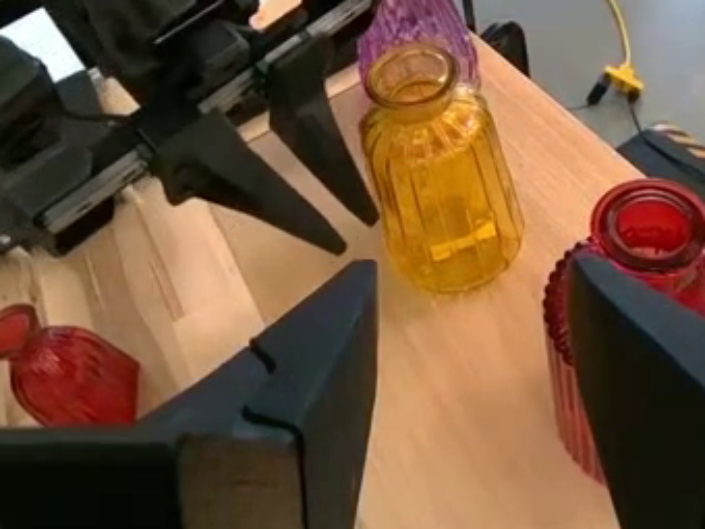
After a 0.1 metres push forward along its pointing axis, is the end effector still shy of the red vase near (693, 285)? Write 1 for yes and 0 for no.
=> 0
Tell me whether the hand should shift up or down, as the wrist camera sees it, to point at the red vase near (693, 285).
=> Should be down.
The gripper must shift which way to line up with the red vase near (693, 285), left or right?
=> Right!
